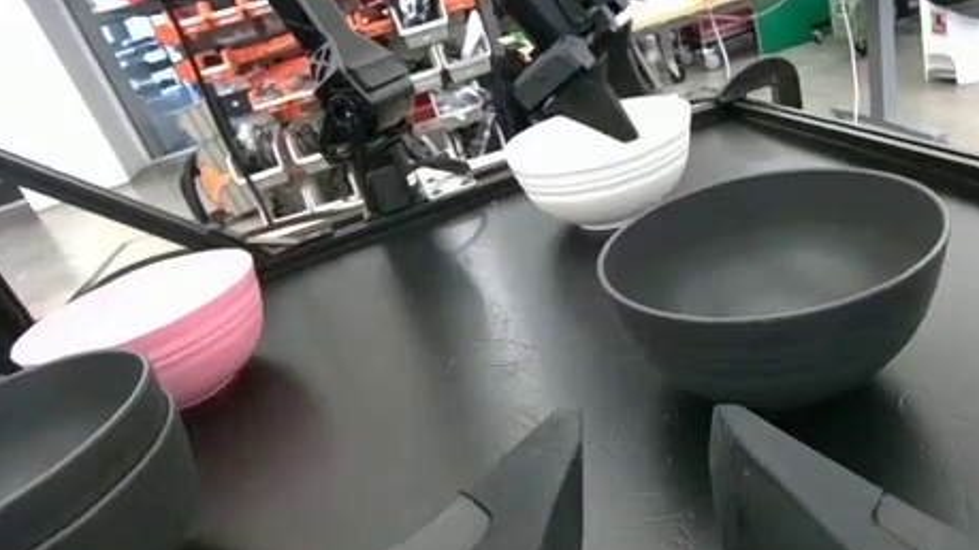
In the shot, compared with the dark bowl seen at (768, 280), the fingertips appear lower.
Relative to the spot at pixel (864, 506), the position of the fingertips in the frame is higher.
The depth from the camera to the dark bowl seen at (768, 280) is 365 millimeters.
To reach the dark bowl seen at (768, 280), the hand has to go right.
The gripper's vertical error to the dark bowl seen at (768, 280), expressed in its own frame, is 55 millimeters down.
